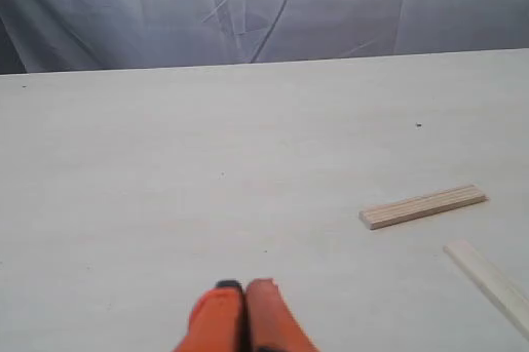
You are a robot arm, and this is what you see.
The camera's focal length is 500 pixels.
Prompt: Give me the depth of the plain wooden stick at pixel x=503, y=294. (Unit: millimetres)
Response: 346 millimeters or so.

Prompt: Which way is the plain wooden stick at pixel x=503, y=294 from the fingertips, left or right, and how far in millimetres?
Response: For the plain wooden stick at pixel x=503, y=294: 176 millimeters to the right.

